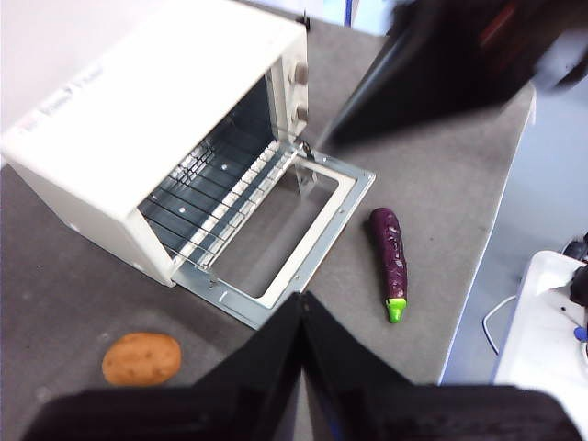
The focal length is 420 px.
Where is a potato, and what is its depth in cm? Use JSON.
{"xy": [142, 359], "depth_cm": 49.8}
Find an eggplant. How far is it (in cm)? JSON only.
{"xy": [390, 261], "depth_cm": 57.1}
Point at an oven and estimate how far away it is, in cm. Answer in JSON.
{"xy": [156, 139], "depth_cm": 46.8}
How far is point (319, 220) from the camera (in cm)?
60.2
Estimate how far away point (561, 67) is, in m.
0.170
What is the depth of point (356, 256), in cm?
61.4
